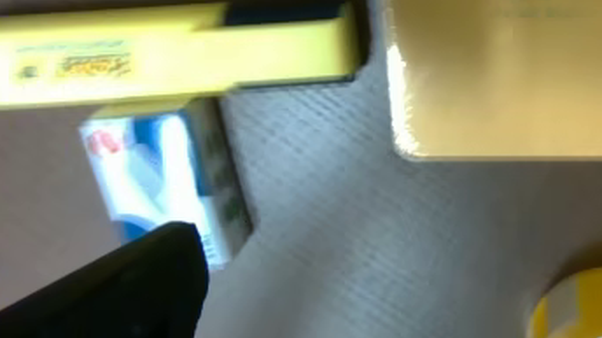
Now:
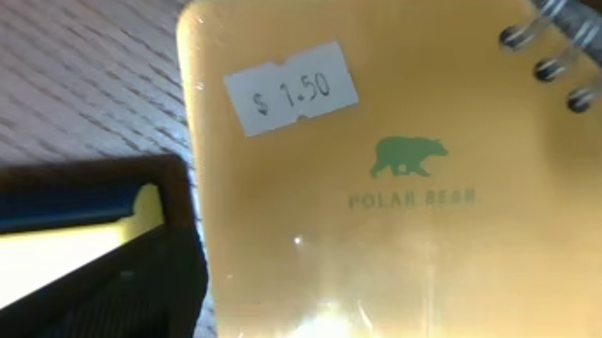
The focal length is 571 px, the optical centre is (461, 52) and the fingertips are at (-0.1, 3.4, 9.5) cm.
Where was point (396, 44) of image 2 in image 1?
out of view
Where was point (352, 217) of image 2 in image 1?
[491, 25]
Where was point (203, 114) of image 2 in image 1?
out of view
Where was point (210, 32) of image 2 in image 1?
out of view
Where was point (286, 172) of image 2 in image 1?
out of view
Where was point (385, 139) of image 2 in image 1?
out of view
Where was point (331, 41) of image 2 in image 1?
out of view
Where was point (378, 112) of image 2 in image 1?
out of view
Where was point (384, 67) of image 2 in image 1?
out of view
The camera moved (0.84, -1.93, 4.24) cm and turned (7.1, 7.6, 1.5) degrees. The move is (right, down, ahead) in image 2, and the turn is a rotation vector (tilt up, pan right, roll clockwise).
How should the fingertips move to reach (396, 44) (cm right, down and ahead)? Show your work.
Same point in image 1: out of view, so can't triangulate
Depth by eye ~ 10.1 cm
Right of the camera = (x - centre x) * depth / focal length = (396 - 461) * 10.1 / 571 = -1.1 cm
Down from the camera = (y - centre y) * depth / focal length = (44 - 52) * 10.1 / 571 = -0.1 cm
Offset = (right, down, depth) - fingertips = (-1.1, -0.1, 10.1) - (-0.1, 3.4, 9.5) = (-1.0, -3.5, 0.6) cm
If I closed now, would that point be between the fingertips? no
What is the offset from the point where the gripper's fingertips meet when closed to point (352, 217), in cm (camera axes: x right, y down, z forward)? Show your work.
Same point in image 1: (491, 25)
Lens distortion: small
Without the rotation = (491, 25) rotated by (-7.1, -7.6, -1.5) degrees = (415, 96)
Shift in y = 96 - 217 = -121 px
Pixels from centre = 96 - 52 = 44 px
Depth = (focal length * move down - pixels from centre * move ahead) / shift = (571 * (-1.93) - 44 * 4.24) / (-121) = (-1102.03 - 186.56) / (-121) = -1288.59 / (-121) = 10.6 cm
Right of the camera = (x - centre x) * depth / focal length = (352 - 461) * 10.6 / 571 = -2.0 cm
Down from the camera = (y - centre y) * depth / focal length = (217 - 52) * 10.6 / 571 = 3.1 cm
Offset = (right, down, depth) - fingertips = (-2.0, 3.1, 10.6) - (-0.1, 3.4, 9.5) = (-1.9, -0.3, 1.1) cm
If I closed now, would that point be between the fingertips? maybe
